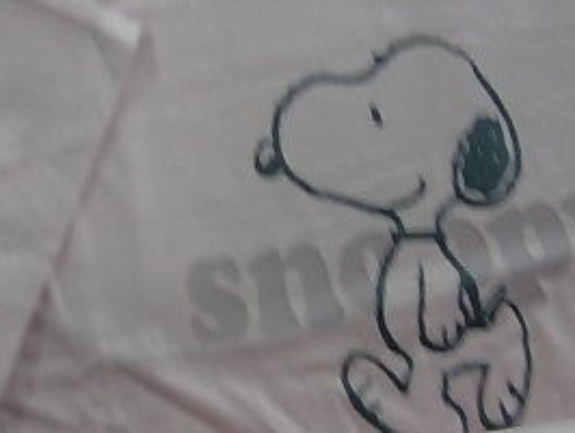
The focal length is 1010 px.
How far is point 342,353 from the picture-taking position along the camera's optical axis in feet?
1.422

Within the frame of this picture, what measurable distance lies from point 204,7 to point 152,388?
0.541 ft

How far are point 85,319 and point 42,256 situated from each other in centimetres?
3.1

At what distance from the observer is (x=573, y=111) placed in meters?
0.484

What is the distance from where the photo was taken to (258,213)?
0.432 m

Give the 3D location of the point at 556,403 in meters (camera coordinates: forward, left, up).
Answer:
(0.459, -0.116, -0.082)

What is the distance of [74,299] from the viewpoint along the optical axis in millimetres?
403

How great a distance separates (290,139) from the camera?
441 millimetres

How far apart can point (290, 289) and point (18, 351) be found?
0.385ft

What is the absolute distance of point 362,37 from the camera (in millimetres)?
458

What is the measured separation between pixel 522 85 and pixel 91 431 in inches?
9.76

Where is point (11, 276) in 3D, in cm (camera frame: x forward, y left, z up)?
(39.7, 11.1, -2.4)

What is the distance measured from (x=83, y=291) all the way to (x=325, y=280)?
0.104m

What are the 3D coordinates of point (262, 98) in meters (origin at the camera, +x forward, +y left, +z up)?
(0.439, 0.011, 0.051)

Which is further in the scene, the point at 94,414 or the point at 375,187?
the point at 375,187

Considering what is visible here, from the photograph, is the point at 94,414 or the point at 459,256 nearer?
the point at 94,414

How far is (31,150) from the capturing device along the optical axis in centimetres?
40.5

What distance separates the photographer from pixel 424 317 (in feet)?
1.467

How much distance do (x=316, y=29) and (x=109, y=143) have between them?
107mm

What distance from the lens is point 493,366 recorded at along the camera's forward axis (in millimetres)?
453
